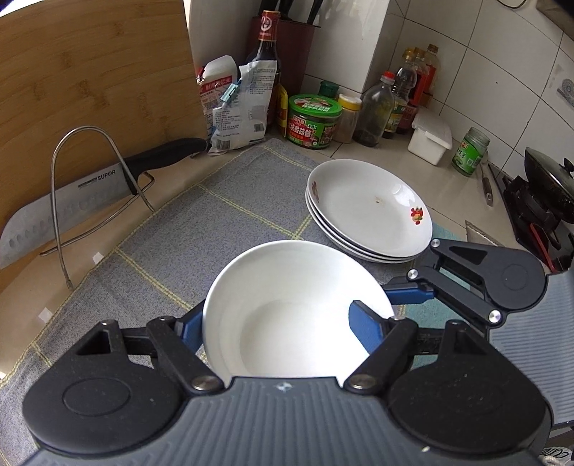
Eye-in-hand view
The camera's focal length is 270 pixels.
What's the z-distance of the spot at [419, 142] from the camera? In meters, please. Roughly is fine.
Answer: Around 0.54m.
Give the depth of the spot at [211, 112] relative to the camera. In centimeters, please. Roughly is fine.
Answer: I'd say 38cm.
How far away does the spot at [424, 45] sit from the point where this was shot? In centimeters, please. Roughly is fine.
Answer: The camera is 62cm from the spot at [424, 45].
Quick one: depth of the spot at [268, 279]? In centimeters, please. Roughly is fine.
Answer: Somewhere near 16cm.
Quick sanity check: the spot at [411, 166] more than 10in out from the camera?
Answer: Yes.
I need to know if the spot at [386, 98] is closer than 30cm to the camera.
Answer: No.
